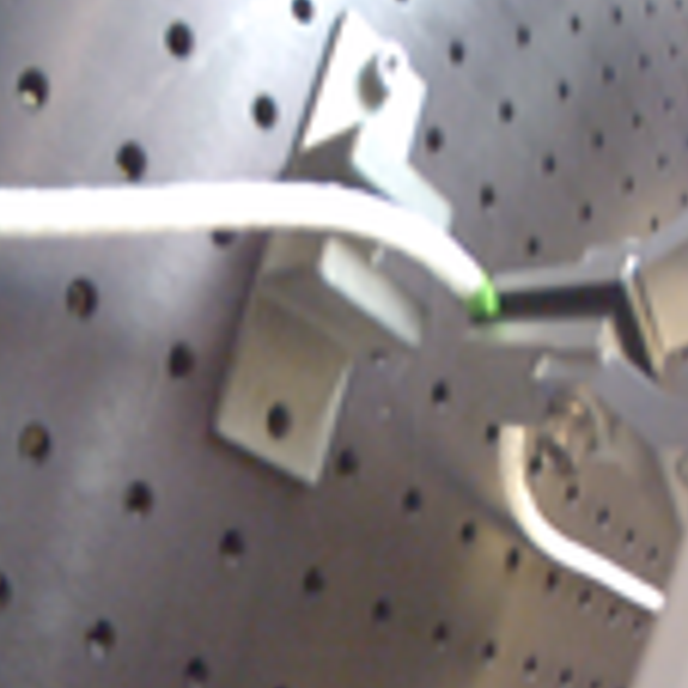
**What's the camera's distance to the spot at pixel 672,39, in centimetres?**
27.1cm

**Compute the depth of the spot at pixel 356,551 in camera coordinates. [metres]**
0.169m

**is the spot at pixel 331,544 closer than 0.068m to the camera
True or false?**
False

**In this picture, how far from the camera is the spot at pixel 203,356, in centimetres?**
14.3cm

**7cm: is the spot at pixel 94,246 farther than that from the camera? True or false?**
True

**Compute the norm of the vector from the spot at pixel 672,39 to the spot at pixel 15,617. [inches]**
12.4in

